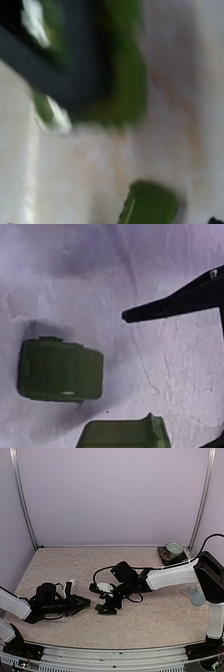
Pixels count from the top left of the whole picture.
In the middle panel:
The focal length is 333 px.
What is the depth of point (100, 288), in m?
0.221
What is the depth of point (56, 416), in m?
0.170
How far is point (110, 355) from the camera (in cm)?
22.6
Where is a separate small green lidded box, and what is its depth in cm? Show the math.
Position in the image: (60, 370)
Opposite edges: (58, 401), (62, 340)
Apparent size = sqrt((62 - 58)^2 + (401 - 340)^2) = 61 px
True size: about 2.9 cm
Depth = focal length * true size / apparent size = 333 * 2.9 / 61 = 15.8 cm
